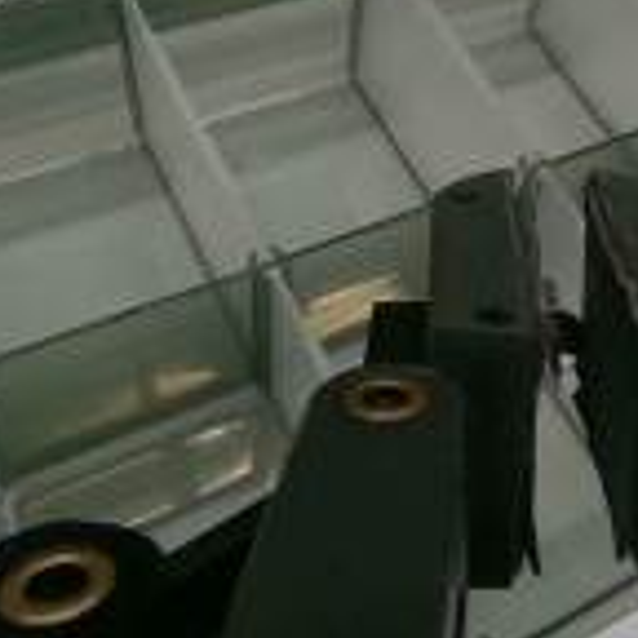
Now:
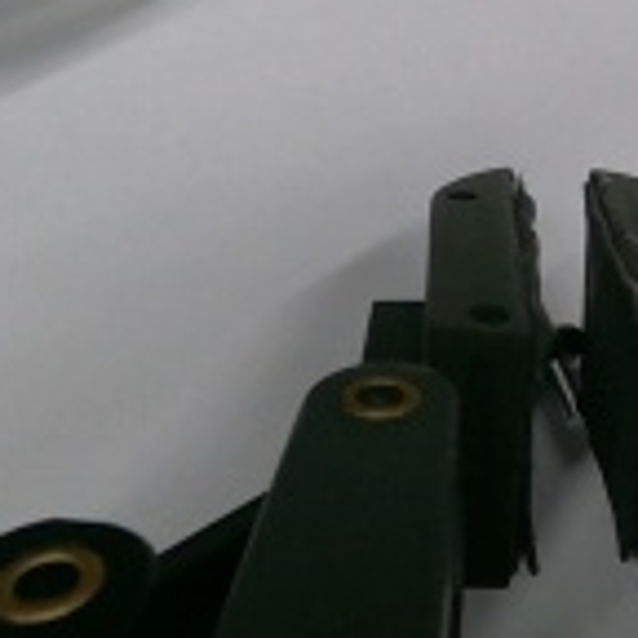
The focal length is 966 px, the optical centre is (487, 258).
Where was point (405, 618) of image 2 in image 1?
on the gripper
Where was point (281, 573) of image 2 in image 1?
on the gripper
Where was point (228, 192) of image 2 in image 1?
out of view
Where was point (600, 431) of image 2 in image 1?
on the gripper
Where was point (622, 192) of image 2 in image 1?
on the gripper
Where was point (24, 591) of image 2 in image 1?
on the gripper
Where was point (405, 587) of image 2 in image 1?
on the gripper
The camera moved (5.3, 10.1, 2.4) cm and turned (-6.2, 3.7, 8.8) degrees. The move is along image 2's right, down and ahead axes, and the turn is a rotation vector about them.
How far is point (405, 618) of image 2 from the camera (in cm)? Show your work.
In image 1: it moves with the camera, so can't triangulate
Depth by eye ≈ 5.2 cm
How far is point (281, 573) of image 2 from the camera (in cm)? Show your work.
In image 1: it moves with the camera, so can't triangulate
Depth by eye ≈ 5.5 cm
